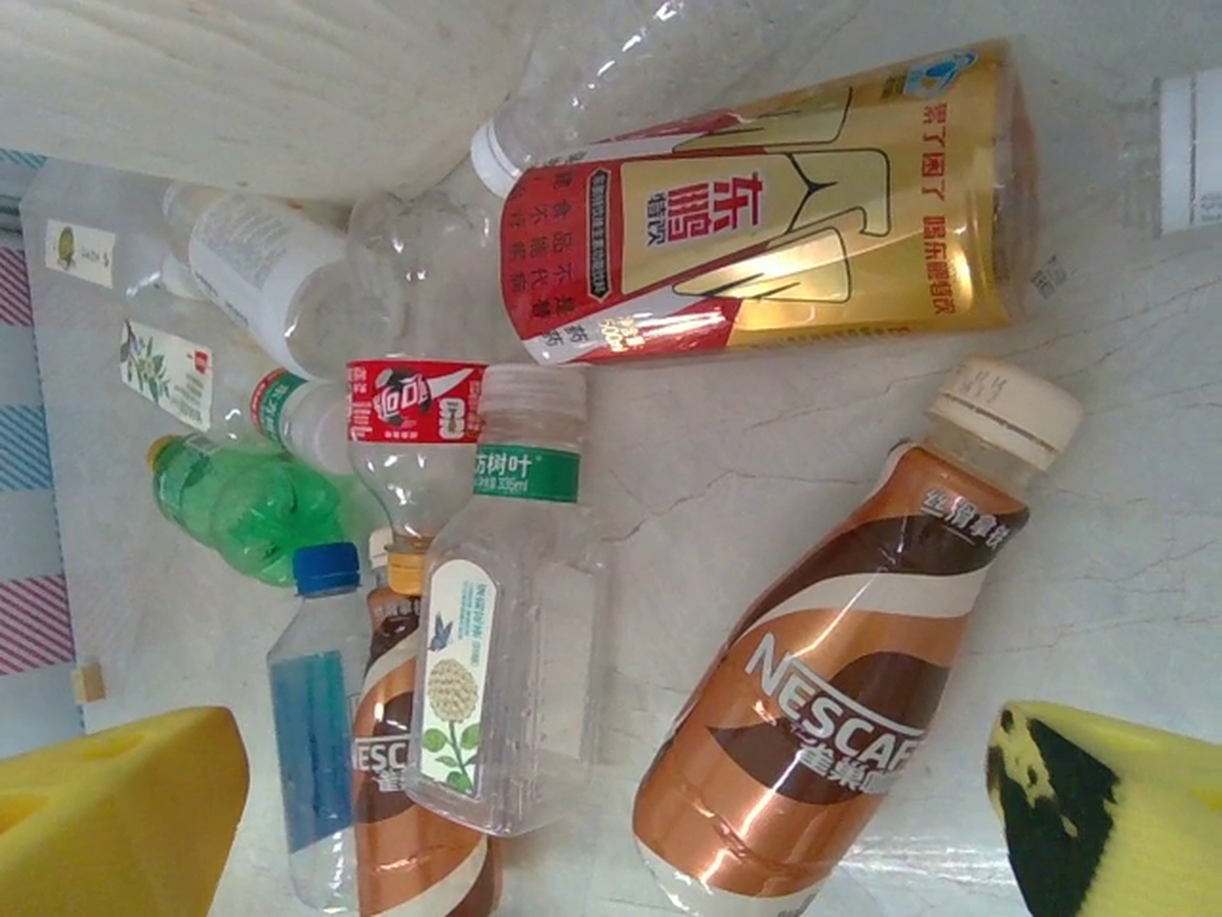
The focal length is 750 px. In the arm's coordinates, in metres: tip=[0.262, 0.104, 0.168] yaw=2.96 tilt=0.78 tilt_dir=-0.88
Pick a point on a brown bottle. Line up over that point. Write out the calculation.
Brown bottle: pixel (841, 669)
Going straight down, the gripper lands at: (893, 607)
Offset right in the image ≈ -0.011 m
Offset up in the image ≈ -0.015 m
Image right, in the arm's axes = (cos(yaw), sin(yaw)) = (cos(2.96), sin(2.96)) = (-0.984, 0.181)
Image up, in the arm's axes = (-sin(yaw), cos(yaw)) = (-0.181, -0.984)
Move = offset right * image right + offset up * image up = -0.011 * (-0.984, 0.181) + (-0.015) * (-0.181, -0.984) = (0.014, 0.013) m
Target = tip + move = (0.262, 0.104) + (0.014, 0.013) = (0.276, 0.117) m
Distance to move = sqrt(0.014^2 + 0.013^2) = 0.019 m
Lined up before moving (within 0.02 m)? 0.019 < 0.02, so yes
